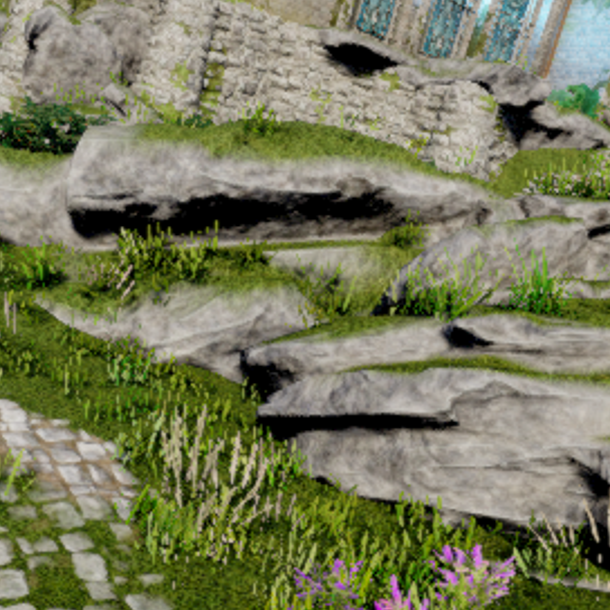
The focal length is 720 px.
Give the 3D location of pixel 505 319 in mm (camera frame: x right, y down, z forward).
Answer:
(2151, 185, 8013)

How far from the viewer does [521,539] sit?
7458mm

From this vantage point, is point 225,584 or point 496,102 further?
point 496,102

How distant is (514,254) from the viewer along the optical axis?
970 cm

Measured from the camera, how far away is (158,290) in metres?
10.7

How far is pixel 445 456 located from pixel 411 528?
0.81m

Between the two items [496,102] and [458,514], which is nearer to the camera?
[458,514]

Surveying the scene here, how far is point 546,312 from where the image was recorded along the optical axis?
8061mm

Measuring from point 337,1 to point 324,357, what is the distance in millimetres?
17918

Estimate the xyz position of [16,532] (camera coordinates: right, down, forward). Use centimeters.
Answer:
(-235, 186, 556)

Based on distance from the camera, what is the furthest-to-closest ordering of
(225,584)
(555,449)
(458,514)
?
(458,514), (555,449), (225,584)

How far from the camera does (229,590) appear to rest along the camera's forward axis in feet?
18.7

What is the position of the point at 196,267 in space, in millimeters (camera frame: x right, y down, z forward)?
(-1704, -541, 10976)

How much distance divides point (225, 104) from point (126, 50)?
3246 mm

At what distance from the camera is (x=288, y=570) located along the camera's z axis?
589 cm

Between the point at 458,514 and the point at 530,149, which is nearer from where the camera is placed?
the point at 458,514

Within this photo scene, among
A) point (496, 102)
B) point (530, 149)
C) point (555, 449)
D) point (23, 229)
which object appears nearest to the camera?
point (555, 449)

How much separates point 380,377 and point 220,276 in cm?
443

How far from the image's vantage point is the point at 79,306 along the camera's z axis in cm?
1059

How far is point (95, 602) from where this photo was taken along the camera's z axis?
505 cm

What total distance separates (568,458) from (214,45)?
17252 mm

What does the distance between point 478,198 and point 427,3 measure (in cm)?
1523

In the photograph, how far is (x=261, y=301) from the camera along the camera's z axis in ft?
34.0
